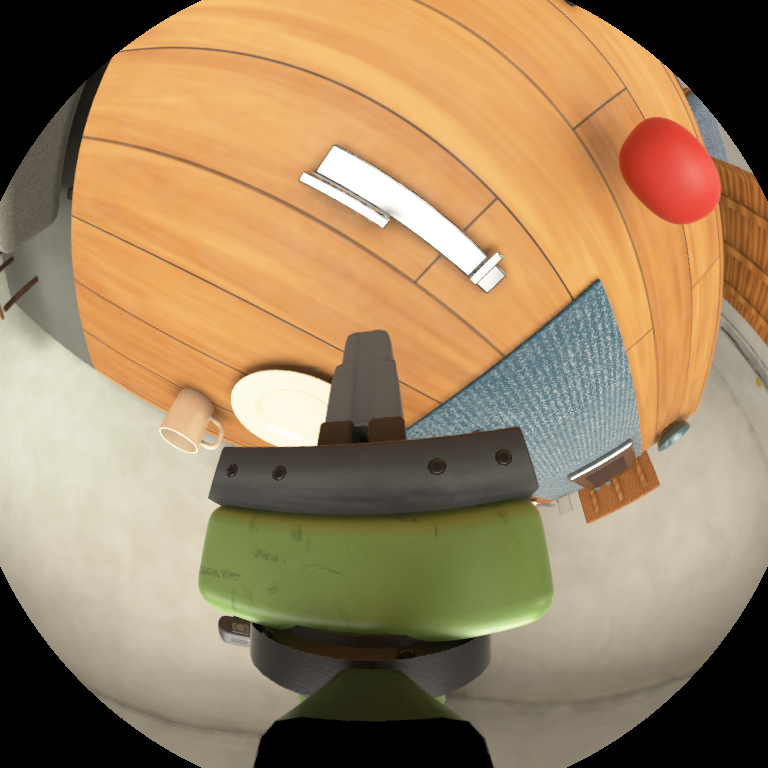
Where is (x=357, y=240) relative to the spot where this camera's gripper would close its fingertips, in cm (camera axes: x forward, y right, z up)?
(9.6, -2.1, 13.1)

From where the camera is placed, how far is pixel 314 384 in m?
0.355

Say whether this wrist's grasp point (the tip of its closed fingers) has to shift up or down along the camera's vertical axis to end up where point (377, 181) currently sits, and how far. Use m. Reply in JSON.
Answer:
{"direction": "up", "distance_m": 0.165}

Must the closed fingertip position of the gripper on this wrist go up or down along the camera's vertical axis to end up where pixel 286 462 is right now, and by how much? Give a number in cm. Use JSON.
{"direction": "down", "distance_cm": 3.5}

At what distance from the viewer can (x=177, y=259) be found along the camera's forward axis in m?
0.216

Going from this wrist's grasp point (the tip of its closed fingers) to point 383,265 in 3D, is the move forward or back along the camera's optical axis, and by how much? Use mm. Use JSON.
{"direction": "forward", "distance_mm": 117}

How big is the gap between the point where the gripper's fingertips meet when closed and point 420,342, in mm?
203

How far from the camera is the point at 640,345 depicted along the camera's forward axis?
0.301 metres

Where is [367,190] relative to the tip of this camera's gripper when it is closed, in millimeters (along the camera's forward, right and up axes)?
(51, -9, 159)

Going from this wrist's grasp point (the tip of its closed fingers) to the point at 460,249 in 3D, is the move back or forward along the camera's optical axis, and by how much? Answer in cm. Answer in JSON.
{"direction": "forward", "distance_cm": 9.1}

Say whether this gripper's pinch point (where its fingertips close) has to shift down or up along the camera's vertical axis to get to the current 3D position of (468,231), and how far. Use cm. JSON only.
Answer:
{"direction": "up", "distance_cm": 14.1}

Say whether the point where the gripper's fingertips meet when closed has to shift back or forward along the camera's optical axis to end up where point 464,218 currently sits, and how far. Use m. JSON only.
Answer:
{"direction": "forward", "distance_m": 0.075}

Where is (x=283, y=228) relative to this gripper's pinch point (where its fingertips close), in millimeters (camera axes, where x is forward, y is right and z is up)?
(81, -96, 145)

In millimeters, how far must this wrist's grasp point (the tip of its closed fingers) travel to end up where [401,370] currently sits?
230

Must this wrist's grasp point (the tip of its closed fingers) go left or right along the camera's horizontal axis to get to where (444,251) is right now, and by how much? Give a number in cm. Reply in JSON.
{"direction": "right", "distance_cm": 6.5}

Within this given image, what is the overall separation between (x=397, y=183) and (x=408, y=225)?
4.3 cm

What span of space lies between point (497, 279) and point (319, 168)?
0.690ft

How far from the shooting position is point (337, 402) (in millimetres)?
89

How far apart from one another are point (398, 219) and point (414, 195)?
28 millimetres

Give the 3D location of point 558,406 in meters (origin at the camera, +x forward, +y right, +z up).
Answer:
(0.412, 0.335, -0.043)
